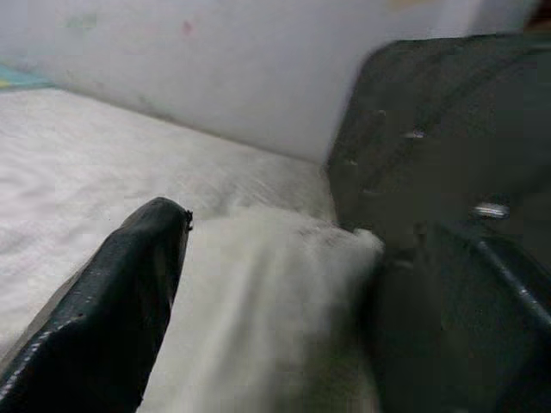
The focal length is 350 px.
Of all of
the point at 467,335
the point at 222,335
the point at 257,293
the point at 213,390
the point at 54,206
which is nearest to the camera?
the point at 467,335

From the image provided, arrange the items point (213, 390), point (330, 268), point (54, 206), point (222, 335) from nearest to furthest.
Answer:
point (213, 390)
point (222, 335)
point (330, 268)
point (54, 206)

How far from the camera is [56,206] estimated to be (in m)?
0.739

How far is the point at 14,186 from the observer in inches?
29.93

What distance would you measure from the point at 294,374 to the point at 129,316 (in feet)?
1.167

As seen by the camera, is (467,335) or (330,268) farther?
(330,268)

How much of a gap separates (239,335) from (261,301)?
0.058 meters

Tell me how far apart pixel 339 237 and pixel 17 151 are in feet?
2.759

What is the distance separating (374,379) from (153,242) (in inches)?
22.52

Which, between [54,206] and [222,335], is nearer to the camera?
[222,335]

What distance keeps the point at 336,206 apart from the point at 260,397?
78.6cm

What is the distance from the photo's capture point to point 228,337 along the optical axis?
36.4 centimetres

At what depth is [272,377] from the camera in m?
0.353

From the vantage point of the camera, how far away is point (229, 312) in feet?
1.286

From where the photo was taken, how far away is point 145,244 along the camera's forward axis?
0.073 m

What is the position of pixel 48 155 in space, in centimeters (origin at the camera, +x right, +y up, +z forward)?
(-59.8, 12.7, 92.2)

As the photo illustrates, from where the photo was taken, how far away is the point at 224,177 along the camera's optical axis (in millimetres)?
1114

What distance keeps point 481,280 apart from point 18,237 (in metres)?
0.747

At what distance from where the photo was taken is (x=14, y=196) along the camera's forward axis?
726 mm

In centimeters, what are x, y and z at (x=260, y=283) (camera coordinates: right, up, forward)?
(-2.0, -10.2, 44.7)

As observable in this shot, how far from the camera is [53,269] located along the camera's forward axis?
58.4 centimetres

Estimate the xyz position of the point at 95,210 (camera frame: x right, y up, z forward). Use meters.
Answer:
(-0.392, -0.015, 0.764)

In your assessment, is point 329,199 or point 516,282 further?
point 329,199
